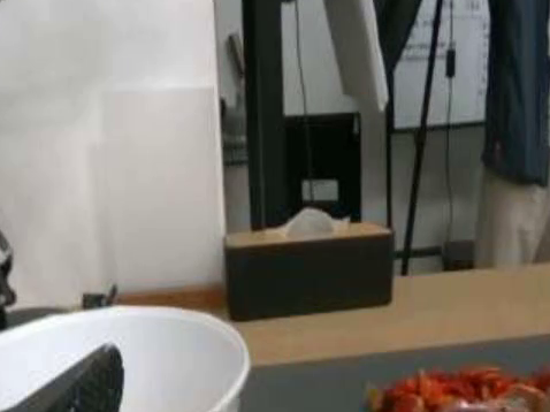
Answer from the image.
Report the depth value at pixel (493, 168). [metres]
I'd estimate 1.65 m.
How far apart are pixel (318, 158) and pixel (428, 241) in real space, point to point in metres?
I get 0.68 m.
Estimate how far from the lens pixel (458, 227) is. [metres]
It's about 3.00 m away.
Out of pixel (122, 265) and pixel (428, 241), which one is the farther away?
I think pixel (428, 241).
Pixel (532, 283) is how far from the camera in metres?
It's roughly 0.83 m from the lens.
What's the depth to pixel (442, 93) in metres?
It's roughly 2.78 m from the lens.
What's the distance from my viewpoint to pixel (318, 158) in metres?
Pixel (318, 158) sits about 2.99 m away.
Estimate, in the real 3D scene, the distance from pixel (442, 93) to pixel (458, 227). [metres]
Roughly 0.57 m.
